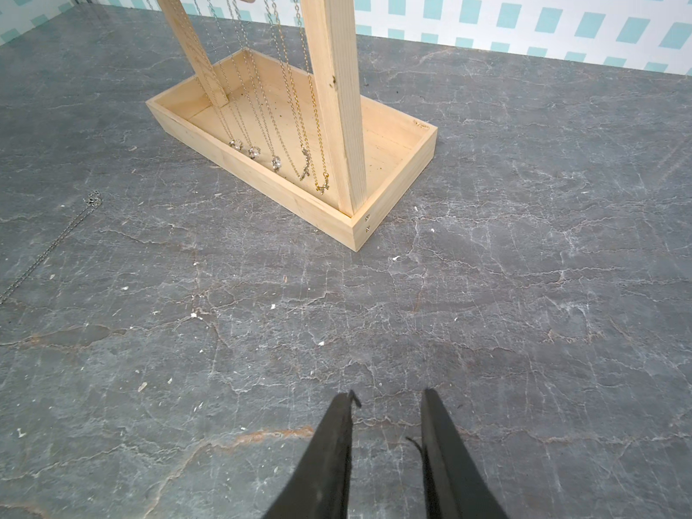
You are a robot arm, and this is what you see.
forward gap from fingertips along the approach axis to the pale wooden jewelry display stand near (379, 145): 30.9 centimeters
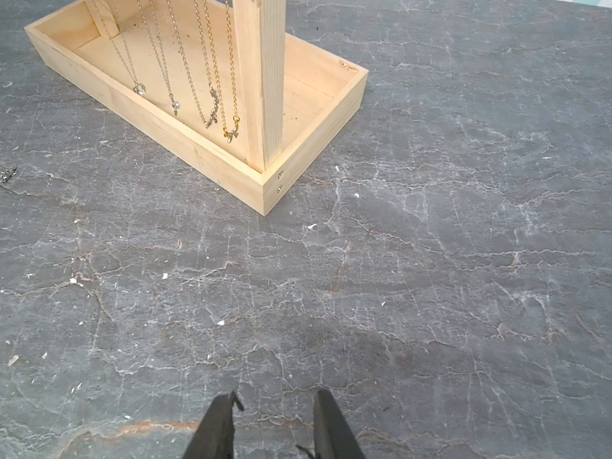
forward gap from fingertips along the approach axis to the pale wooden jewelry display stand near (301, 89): 30.0 centimeters
